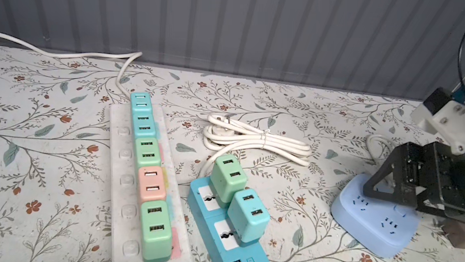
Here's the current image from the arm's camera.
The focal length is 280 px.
> Excluding the object nearer the left edge of the view, which one remains, the socket block located at (156, 223) or the plug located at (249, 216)?
the plug
> In standard image pixel coordinates, would the check x(the plug) > x(the socket block located at (156, 223)) pass?
yes
